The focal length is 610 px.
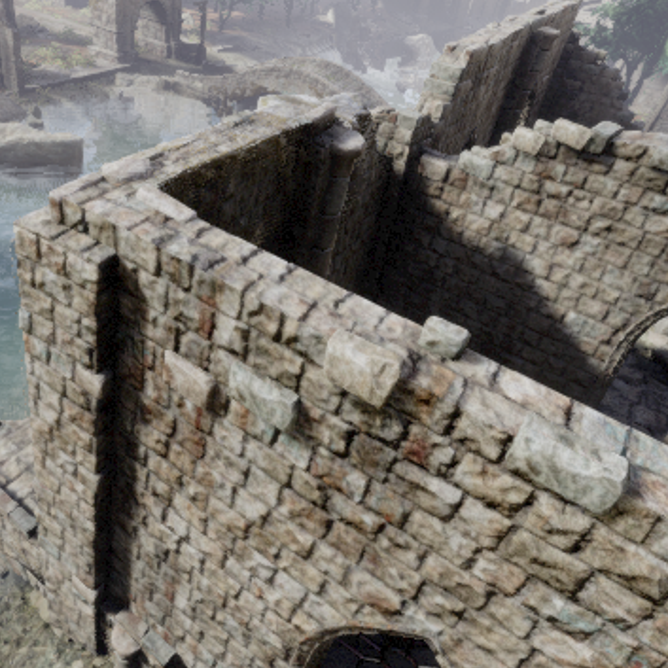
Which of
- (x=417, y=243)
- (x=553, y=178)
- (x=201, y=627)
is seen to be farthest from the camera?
(x=417, y=243)

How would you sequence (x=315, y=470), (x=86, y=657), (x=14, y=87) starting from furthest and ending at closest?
(x=14, y=87)
(x=86, y=657)
(x=315, y=470)

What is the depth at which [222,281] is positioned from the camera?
532 centimetres

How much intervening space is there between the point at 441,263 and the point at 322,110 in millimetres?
6528

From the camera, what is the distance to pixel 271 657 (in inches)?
308

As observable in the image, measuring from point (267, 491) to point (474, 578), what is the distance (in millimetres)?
2136

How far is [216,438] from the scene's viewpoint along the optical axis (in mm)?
6396

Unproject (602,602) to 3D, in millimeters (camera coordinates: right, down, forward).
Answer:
(1931, 1973, 4914)

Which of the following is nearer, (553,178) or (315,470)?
(315,470)

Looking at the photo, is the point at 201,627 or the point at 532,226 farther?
the point at 532,226

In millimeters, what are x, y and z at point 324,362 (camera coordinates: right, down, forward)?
(-105, 226, 5046)

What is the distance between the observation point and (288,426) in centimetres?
555

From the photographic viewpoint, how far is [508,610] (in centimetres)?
549

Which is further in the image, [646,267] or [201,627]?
[646,267]

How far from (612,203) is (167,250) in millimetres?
10302

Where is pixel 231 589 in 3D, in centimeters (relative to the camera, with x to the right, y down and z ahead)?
(-132, 320, 760)

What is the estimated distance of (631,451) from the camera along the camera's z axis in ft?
15.6

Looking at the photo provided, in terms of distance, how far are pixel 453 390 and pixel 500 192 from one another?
9.93 meters

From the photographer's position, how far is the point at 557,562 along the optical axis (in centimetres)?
494

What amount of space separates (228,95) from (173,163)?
39.7m

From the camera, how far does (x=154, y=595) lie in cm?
888

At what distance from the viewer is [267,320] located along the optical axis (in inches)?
207

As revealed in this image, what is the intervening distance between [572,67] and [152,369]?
29.3 m
